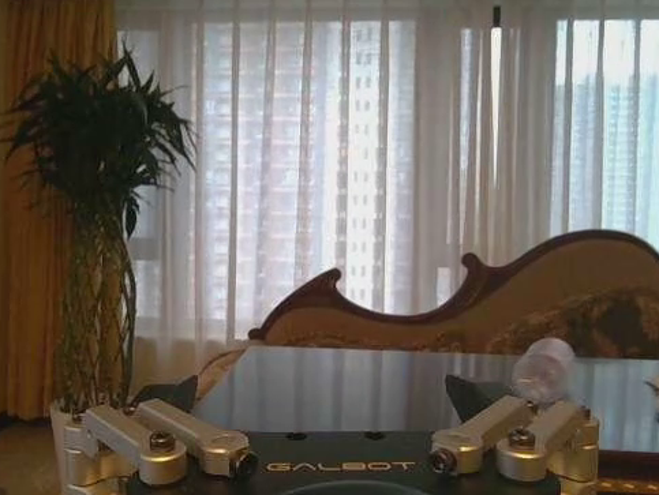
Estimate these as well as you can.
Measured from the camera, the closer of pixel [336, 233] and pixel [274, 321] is pixel [274, 321].
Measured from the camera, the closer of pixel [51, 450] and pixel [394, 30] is pixel [51, 450].
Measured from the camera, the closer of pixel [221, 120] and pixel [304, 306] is pixel [304, 306].
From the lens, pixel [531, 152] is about 2.86 m away.
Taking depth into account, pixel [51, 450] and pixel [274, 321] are 1.25 m apart.
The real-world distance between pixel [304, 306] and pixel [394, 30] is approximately 1.57 m.
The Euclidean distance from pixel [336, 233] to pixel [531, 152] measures 1.10 m.
